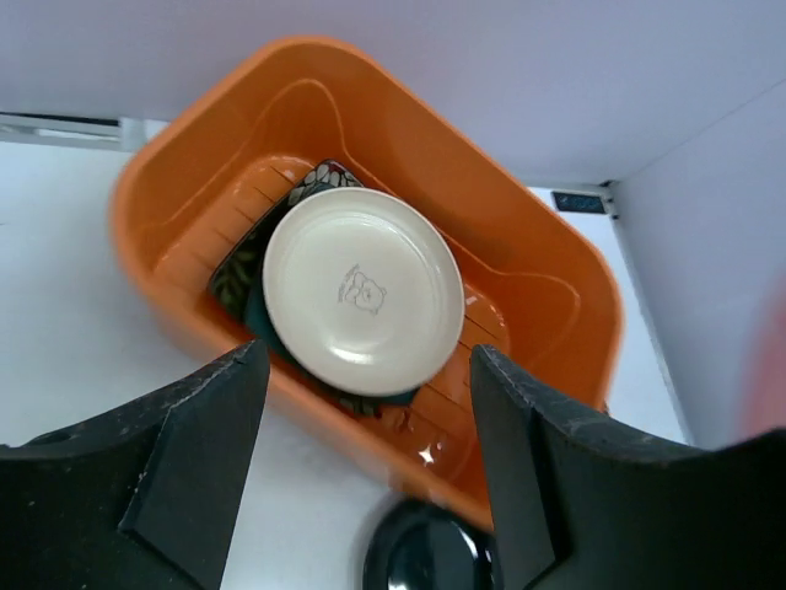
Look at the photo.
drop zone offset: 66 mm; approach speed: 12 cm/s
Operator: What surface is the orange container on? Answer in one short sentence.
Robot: It is on a plain white surface.
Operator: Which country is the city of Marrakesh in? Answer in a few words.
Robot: It's in Morocco
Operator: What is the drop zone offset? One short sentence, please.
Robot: The drop zone offset is 66 mm.
Operator: Need depth of the dark floral square plate at (246, 252) from the camera.
Robot: 16.4 inches
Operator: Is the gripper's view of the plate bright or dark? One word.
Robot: Bright
Operator: The cream plate at (364, 291) — how wide is it in reality?
Robot: 7.6 inches
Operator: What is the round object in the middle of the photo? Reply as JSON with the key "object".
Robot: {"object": "plate"}
Operator: Give an estimate of the distance between the cream plate at (364, 291) and the dark floral square plate at (246, 252).
Robot: 4.4 inches
